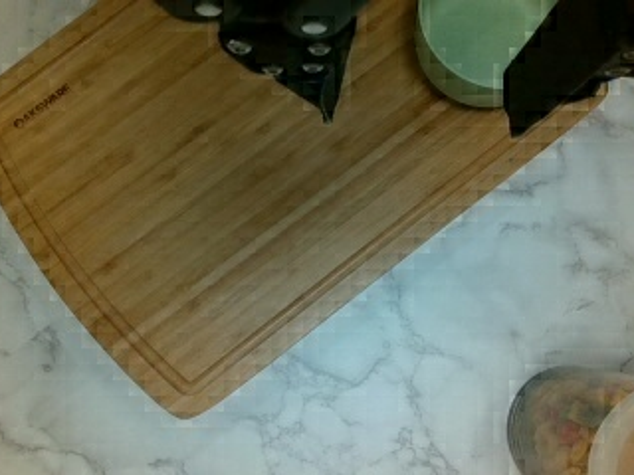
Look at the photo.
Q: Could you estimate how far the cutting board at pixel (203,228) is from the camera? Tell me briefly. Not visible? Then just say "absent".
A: Looks like 44.4 centimeters.
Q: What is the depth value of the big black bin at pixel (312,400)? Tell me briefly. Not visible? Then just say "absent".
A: absent
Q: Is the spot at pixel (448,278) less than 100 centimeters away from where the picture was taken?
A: yes
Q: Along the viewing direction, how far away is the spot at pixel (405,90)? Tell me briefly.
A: I'd say 45.8 centimeters.
